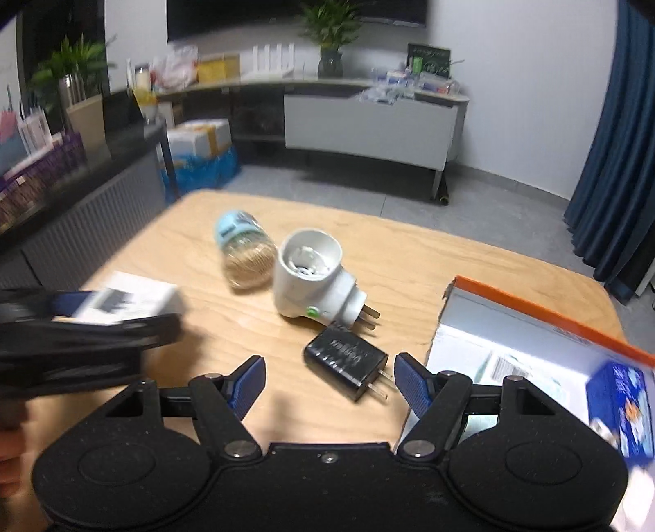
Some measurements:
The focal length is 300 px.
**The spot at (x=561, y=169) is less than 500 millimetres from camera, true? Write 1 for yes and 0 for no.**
0

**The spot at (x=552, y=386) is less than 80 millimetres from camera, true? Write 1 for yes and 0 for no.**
0

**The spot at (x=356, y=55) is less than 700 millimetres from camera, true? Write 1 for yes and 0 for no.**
0

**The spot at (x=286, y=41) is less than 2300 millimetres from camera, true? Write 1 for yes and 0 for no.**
1

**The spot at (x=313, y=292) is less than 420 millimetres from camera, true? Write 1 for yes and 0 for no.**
1

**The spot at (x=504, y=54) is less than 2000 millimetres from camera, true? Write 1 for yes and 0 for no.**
1

